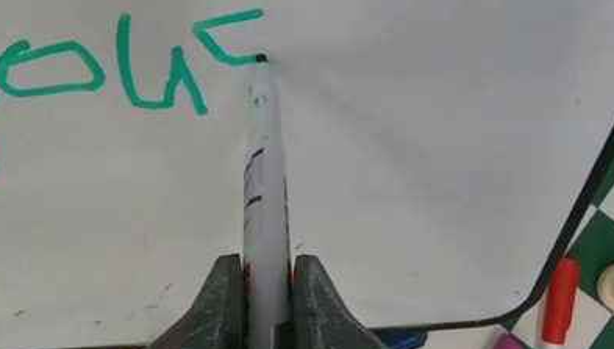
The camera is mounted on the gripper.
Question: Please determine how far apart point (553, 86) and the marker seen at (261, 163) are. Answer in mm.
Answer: About 96 mm.

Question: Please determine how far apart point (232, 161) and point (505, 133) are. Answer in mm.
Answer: About 86 mm.

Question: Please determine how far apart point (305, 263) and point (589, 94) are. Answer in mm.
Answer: About 119 mm.

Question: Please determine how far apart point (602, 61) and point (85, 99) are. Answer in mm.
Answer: About 146 mm.

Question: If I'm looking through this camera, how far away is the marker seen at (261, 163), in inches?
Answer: About 6.1 in.

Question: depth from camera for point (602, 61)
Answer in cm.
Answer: About 19.2 cm.

